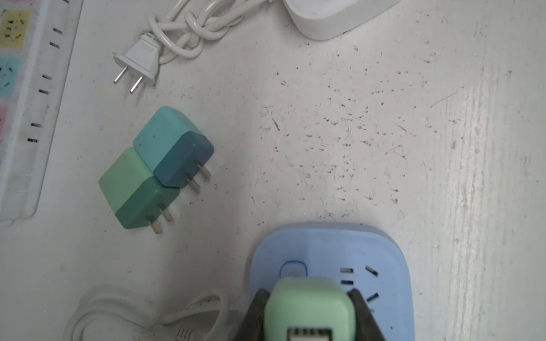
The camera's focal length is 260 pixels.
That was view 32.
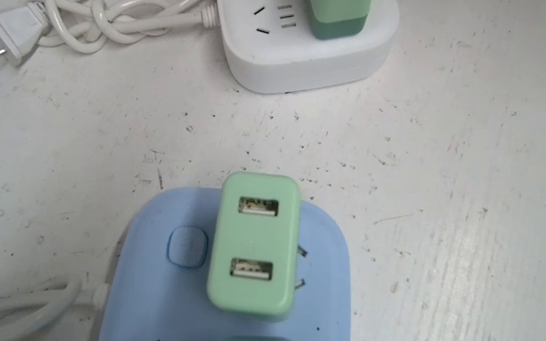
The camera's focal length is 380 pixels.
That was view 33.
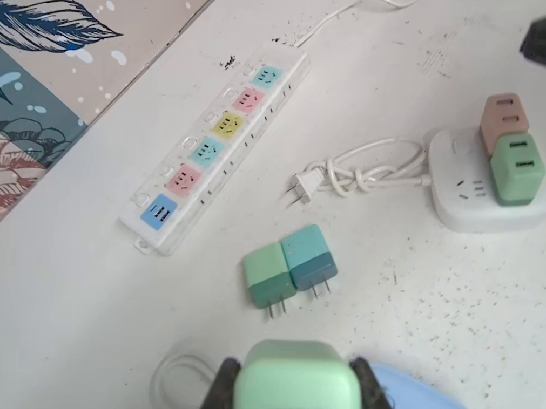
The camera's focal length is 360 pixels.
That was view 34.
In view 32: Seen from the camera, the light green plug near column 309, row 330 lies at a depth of 7.4 centimetres.
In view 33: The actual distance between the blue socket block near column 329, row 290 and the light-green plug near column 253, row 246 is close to 5.5 centimetres.
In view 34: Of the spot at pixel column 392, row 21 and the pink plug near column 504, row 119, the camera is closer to the pink plug near column 504, row 119.
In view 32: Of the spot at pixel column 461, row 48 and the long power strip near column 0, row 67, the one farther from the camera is the long power strip near column 0, row 67.
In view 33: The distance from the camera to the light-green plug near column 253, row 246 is 11.6 centimetres.
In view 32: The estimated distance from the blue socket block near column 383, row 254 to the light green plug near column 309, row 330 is 9.0 centimetres.
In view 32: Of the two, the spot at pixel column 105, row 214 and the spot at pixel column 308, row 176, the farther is the spot at pixel column 105, row 214.
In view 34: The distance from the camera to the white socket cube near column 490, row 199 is 31.1 centimetres.
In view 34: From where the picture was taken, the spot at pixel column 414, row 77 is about 43.6 centimetres away.
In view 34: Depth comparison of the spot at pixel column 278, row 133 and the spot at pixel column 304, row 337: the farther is the spot at pixel column 278, row 133.
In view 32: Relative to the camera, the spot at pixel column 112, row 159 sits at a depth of 25.3 centimetres.
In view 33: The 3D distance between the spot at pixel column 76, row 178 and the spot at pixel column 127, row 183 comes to 2.9 centimetres.
